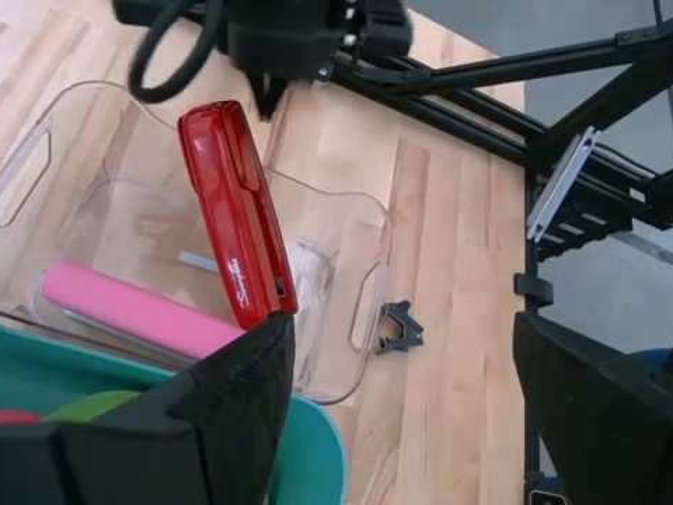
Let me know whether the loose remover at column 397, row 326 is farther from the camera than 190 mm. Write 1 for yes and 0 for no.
1
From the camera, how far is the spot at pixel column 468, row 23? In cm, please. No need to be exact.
About 200 cm.
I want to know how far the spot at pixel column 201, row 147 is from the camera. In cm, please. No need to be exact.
About 30 cm.
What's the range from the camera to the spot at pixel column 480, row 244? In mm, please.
About 530 mm.
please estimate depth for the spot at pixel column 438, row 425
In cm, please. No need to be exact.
About 43 cm.
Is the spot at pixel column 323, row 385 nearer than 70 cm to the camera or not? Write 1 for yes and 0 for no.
1
